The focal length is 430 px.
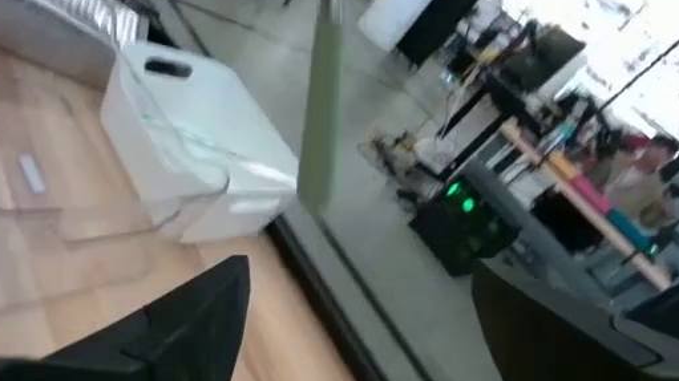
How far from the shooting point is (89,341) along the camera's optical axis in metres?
0.06

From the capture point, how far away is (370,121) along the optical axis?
3.95 metres

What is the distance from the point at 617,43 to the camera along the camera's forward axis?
11.980ft

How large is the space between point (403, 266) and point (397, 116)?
7.655 ft

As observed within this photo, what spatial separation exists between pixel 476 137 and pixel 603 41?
54.76 inches

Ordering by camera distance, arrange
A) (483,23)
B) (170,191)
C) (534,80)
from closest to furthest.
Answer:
1. (170,191)
2. (534,80)
3. (483,23)

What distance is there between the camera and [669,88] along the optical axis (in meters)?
3.42

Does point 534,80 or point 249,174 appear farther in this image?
point 534,80

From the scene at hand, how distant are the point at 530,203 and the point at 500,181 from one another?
0.24 metres

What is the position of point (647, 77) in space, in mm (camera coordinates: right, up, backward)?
(2412, 883, -3478)

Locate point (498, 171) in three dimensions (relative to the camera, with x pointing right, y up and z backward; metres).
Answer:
(1.088, 0.125, -2.998)

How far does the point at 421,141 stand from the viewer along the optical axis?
146.19 inches

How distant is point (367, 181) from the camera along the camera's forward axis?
3061mm

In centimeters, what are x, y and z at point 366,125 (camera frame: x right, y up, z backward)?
(23.1, 57.1, -384.1)

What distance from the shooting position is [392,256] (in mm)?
2520

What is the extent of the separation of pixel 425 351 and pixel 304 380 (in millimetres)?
1852

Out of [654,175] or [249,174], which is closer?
[249,174]

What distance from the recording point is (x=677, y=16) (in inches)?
136.38

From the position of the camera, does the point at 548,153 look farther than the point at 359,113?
No

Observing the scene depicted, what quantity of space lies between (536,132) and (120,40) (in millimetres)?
2912

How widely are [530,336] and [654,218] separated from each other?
3164 millimetres

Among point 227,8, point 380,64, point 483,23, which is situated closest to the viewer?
point 227,8

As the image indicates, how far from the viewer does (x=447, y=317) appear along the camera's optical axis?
2.40 m
